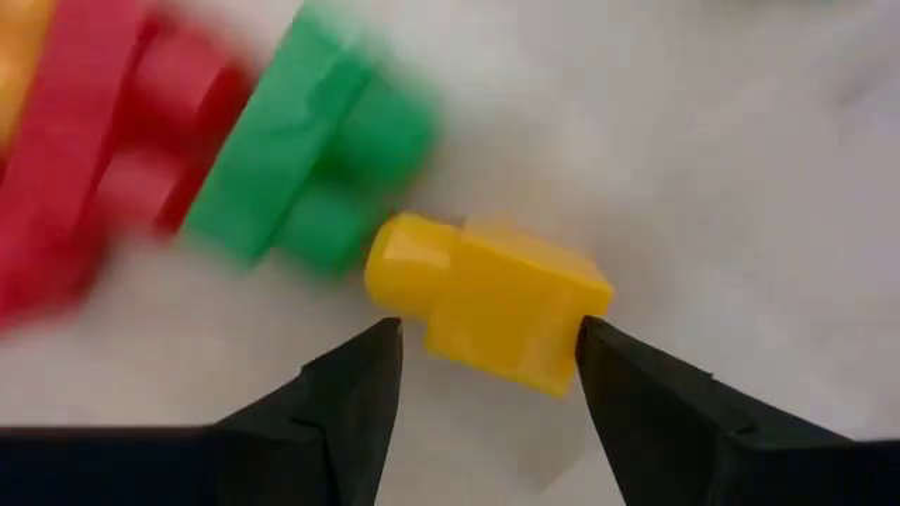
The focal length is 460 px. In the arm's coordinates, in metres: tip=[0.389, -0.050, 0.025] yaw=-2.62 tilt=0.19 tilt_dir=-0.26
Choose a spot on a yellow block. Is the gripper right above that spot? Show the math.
Yellow block: at (491, 304)
Spot straight below the gripper: (497, 333)
Error right in the image ~ -0.001 m
Error up in the image ~ 0.008 m
Image right, in the arm's axes = (cos(yaw), sin(yaw)) = (cos(-2.62), sin(-2.62)) = (-0.867, -0.498)
Image up, in the arm's axes = (-sin(yaw), cos(yaw)) = (0.498, -0.867)
Move = error right * image right + error up * image up = -0.001 * (-0.867, -0.498) + 0.008 * (0.498, -0.867) = (0.005, -0.006) m
New position = tip + move = (0.389, -0.050) + (0.005, -0.006) = (0.394, -0.056) m
Distance to move = sqrt(0.005**2 + (-0.006)**2) = 0.008 m
Lined up (within 0.02 m)? 0.008 < 0.02, so yes
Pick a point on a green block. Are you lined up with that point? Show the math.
Green block: at (317, 167)
Spot straight below the gripper: (497, 333)
Error right in the image ~ -0.044 m
Error up in the image ~ 0.039 m
Image right, in the arm's axes = (cos(yaw), sin(yaw)) = (cos(-2.62), sin(-2.62)) = (-0.867, -0.498)
Image up, in the arm's axes = (-sin(yaw), cos(yaw)) = (0.498, -0.867)
Move = error right * image right + error up * image up = -0.044 * (-0.867, -0.498) + 0.039 * (0.498, -0.867) = (0.058, -0.012) m
New position = tip + move = (0.389, -0.050) + (0.058, -0.012) = (0.447, -0.062) m
Distance to move = sqrt(0.058**2 + (-0.012)**2) = 0.059 m
Lined up (within 0.02 m)? 0.059 >= 0.02, so no
